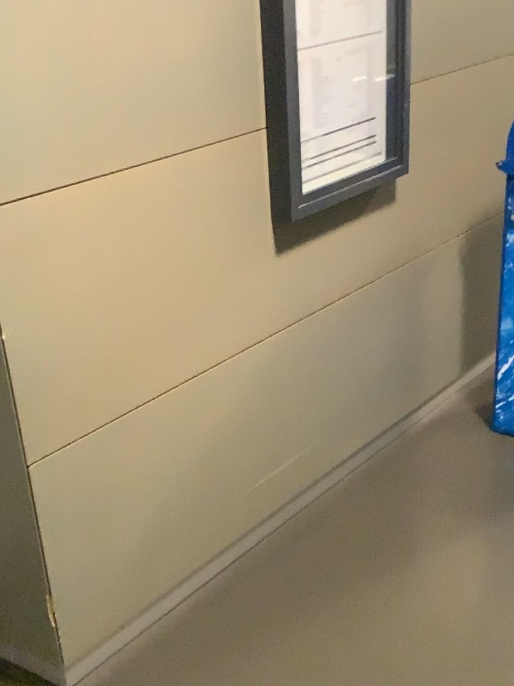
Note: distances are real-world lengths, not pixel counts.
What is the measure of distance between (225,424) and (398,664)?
69 cm

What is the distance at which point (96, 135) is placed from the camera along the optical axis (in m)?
1.81

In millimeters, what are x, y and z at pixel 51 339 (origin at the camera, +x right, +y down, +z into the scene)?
(-399, -6, 1831)

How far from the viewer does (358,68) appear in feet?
7.89

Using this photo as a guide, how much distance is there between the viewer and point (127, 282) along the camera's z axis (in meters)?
1.96

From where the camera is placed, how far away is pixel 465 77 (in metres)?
2.89

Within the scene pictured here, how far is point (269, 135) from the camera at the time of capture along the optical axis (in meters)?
2.23

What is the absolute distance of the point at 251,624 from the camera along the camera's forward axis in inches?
87.8

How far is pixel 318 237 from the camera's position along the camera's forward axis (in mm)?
2460

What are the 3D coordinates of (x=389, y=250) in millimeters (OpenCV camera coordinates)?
(384, -265, 2758)

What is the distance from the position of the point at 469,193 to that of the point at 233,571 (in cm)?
145

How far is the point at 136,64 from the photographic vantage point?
6.09ft

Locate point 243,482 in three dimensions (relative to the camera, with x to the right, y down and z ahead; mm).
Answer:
(-36, 360, 2425)

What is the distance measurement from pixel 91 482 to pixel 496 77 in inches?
75.8

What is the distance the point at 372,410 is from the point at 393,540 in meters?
0.47

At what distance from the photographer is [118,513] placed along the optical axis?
2.07 metres
